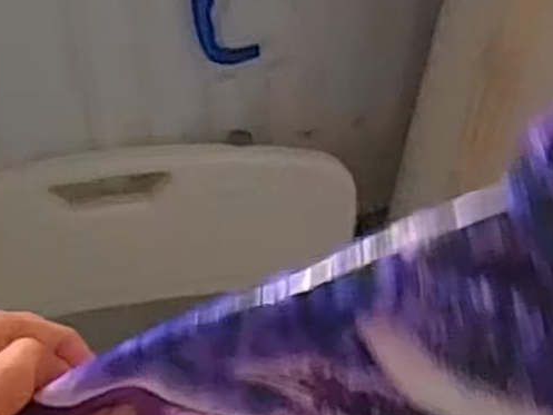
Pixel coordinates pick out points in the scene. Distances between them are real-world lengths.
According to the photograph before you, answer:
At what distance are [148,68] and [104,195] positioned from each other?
0.400ft

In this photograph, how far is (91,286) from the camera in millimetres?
736

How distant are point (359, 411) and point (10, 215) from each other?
502mm

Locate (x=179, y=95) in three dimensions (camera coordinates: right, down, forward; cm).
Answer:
(-8.1, -9.4, 69.9)

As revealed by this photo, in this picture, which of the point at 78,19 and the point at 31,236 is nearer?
the point at 78,19

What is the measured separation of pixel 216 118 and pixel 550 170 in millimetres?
556

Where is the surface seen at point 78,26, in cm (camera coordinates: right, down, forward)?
(-14.7, -13.5, 61.6)

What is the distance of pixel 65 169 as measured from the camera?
0.697 m

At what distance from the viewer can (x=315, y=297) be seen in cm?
21.9

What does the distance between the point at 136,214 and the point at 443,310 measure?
554 millimetres

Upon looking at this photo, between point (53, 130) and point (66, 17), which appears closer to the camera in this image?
point (66, 17)

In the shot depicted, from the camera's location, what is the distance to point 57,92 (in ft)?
2.141

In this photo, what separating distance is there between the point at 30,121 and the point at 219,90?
6.27 inches

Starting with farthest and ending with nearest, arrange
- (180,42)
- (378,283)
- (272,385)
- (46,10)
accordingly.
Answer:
1. (180,42)
2. (46,10)
3. (272,385)
4. (378,283)

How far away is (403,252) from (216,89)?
52.1cm

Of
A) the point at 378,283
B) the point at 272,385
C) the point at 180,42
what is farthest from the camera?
the point at 180,42

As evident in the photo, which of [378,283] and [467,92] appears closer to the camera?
[378,283]

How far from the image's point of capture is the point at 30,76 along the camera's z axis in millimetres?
630

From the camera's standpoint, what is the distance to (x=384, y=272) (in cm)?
20.8

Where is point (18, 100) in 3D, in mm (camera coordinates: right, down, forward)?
(-201, -83, 641)

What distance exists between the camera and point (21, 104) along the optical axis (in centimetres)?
64.6

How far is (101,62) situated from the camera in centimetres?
65.0

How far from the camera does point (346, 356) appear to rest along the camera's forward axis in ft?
0.753
